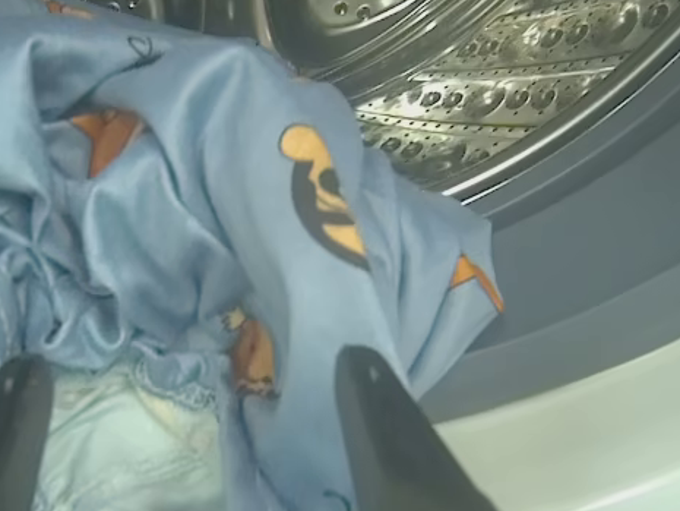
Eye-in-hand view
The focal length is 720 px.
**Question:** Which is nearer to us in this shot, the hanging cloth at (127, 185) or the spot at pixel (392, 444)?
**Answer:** the spot at pixel (392, 444)

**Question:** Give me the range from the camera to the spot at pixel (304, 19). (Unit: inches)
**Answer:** 17.8 in

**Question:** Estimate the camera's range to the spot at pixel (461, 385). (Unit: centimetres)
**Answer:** 21.0 cm

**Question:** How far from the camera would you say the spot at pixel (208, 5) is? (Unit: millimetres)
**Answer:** 429 mm

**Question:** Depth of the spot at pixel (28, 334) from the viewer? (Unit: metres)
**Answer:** 0.139 m

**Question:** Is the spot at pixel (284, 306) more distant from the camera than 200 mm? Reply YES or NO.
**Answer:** NO

